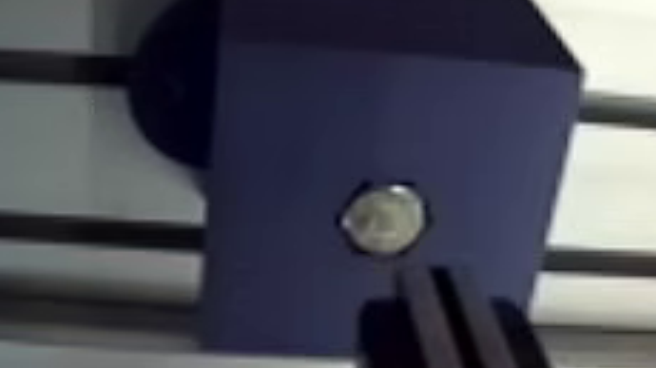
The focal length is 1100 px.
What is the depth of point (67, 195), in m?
0.31
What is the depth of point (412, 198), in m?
0.23
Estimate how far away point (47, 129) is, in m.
0.30
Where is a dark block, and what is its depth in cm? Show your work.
Pixel: (397, 75)
Edges: (211, 148), (561, 171)
Apparent size = √((561 - 211)² + (171 - 148)²) = 351 px
Actual size ≈ 7.3 cm
Depth = focal length · actual size / apparent size = 1100 · 7.3 / 351 = 22.9 cm
